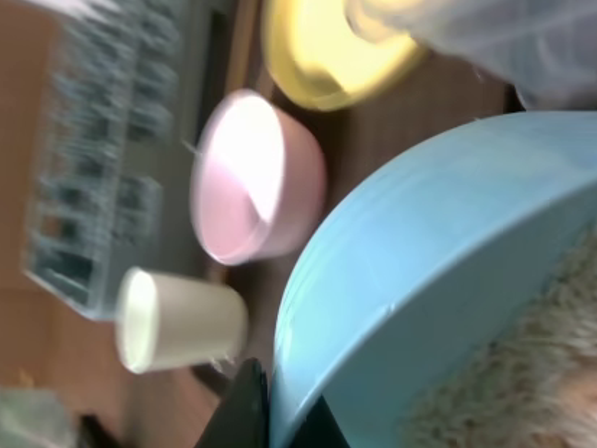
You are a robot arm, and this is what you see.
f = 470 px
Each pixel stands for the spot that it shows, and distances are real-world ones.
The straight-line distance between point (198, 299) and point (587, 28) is 287 mm.
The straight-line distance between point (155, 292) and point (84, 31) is 666 mm.
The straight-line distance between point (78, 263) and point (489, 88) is 724 mm.
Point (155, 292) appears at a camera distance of 337 mm.
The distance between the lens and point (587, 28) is 195 mm.
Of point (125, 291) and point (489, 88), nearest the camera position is point (489, 88).
